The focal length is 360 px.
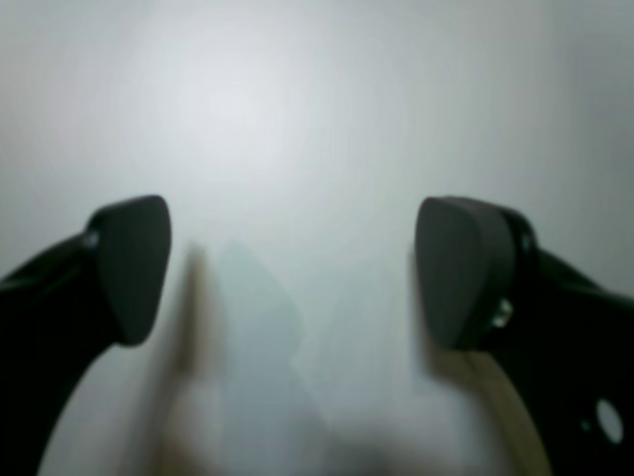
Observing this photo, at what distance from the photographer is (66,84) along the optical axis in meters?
0.140

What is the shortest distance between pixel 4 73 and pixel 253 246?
127mm

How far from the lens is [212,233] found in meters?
0.136

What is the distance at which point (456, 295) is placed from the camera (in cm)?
7.6

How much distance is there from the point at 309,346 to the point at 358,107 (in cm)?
9.4

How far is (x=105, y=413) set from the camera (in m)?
0.129

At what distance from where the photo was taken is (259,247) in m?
0.136

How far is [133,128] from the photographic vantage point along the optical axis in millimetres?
139

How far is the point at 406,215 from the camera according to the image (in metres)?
0.139

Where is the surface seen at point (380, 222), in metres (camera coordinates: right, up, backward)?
(0.024, 0.006, -0.138)

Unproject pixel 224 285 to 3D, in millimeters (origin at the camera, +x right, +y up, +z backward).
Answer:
(-35, -18, -135)

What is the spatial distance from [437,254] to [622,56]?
133mm

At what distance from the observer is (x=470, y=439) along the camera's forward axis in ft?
0.433

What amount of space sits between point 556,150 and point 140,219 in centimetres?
14.8

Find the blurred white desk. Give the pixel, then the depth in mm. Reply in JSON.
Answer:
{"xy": [276, 106], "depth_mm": 141}
